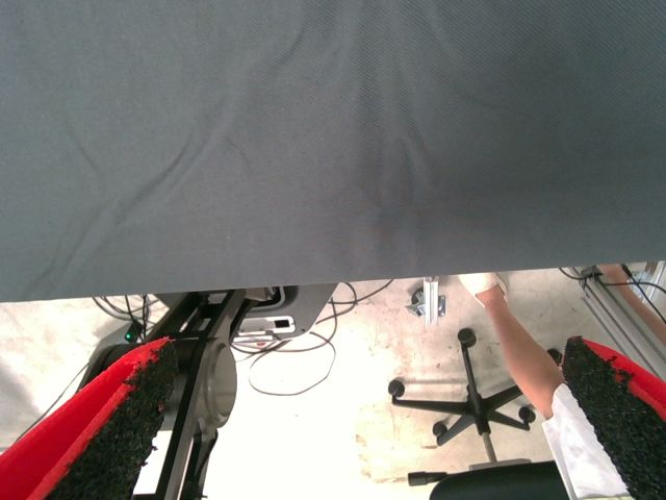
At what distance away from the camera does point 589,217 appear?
219 millimetres

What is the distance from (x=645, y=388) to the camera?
76mm

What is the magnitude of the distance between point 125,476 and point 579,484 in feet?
3.012

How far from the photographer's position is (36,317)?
1.426 metres

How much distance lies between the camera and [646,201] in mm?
213

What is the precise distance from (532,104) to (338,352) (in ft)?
4.437

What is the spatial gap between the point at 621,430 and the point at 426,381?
1.558 m

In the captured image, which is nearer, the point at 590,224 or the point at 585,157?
the point at 585,157

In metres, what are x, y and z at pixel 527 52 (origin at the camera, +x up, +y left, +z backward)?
(0.089, -0.083, -0.172)

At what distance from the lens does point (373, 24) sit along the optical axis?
16.7 centimetres

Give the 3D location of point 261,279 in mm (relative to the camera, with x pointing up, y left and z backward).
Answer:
(-13, 45, -245)

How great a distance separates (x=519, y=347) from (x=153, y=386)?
1076 mm

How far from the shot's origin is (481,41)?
6.68 inches

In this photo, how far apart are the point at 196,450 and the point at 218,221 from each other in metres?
0.389

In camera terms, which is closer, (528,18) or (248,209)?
(528,18)

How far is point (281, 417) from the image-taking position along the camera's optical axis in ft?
5.531

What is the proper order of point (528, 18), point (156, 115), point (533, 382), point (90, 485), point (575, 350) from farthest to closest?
point (533, 382) > point (156, 115) > point (528, 18) > point (575, 350) > point (90, 485)

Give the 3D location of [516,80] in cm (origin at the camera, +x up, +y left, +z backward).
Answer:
(7.9, -8.1, -17.9)

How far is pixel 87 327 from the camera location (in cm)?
144.6

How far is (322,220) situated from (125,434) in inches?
6.34

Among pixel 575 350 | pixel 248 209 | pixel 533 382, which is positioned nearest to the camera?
pixel 575 350

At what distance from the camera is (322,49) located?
6.78 inches

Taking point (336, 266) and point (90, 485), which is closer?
point (90, 485)
